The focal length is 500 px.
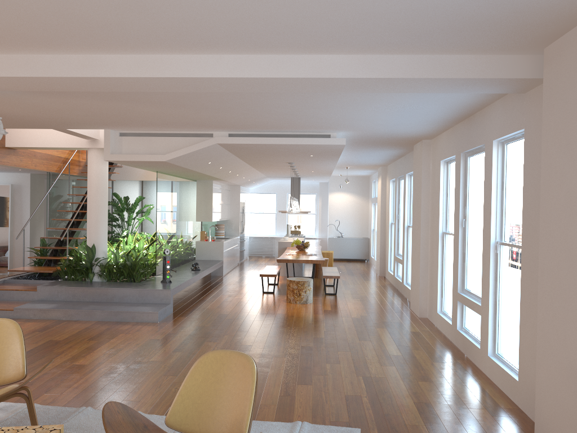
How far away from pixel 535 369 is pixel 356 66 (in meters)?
2.72

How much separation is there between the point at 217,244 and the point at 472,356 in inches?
295

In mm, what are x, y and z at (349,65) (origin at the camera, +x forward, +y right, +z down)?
(3778, 458, -1140)

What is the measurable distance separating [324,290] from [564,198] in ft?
23.1

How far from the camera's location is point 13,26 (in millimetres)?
3301

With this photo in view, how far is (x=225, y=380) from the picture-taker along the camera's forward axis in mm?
3022

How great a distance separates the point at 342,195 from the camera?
53.4 ft

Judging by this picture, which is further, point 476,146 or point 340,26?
point 476,146

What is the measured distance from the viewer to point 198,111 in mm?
5627

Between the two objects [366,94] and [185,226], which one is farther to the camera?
[185,226]

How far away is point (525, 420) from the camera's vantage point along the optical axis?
12.8ft

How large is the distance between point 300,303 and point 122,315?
2.95m

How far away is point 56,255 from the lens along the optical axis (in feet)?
30.2

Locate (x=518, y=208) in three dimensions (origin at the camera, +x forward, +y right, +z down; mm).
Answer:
(4555, 2098, -74)

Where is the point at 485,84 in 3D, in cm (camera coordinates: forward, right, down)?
(392, 155, -103)

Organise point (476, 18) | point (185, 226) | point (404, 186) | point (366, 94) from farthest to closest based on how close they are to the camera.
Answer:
point (185, 226), point (404, 186), point (366, 94), point (476, 18)

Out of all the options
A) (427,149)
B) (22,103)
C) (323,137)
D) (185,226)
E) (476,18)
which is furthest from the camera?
(185,226)

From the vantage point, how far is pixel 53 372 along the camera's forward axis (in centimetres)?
486

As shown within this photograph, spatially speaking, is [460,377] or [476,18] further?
[460,377]

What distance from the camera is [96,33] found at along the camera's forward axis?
3404 millimetres

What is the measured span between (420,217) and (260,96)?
386cm

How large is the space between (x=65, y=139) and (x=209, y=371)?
6.49 metres

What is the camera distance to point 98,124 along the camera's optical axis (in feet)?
21.8
